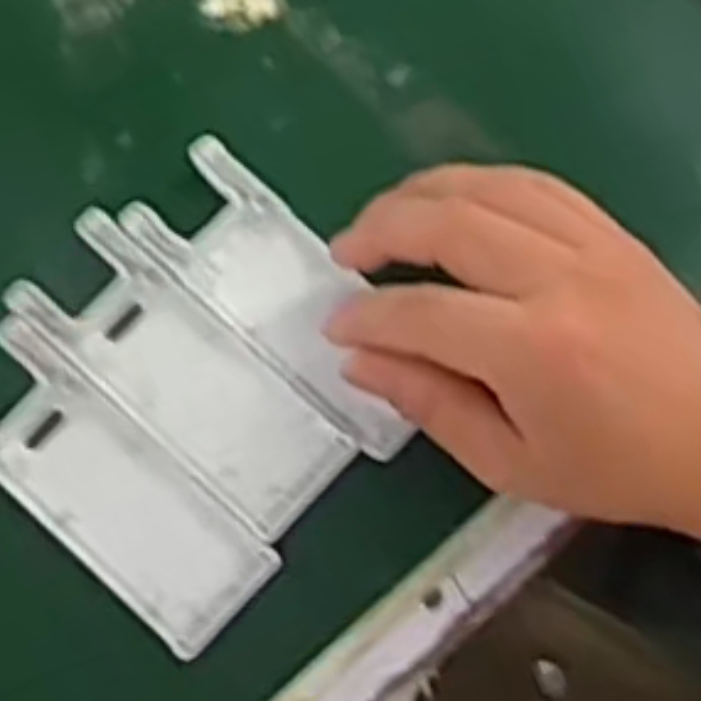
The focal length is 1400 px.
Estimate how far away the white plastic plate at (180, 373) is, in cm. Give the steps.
Edges: (75, 224), (342, 471)
Real size ≈ 10.6 cm
Size in pixels = √((342 − 75)² + (471 − 224)²) = 364 px
Depth = focal length × real size / size in pixels = 1400 × 10.6 / 364 = 40.8 cm
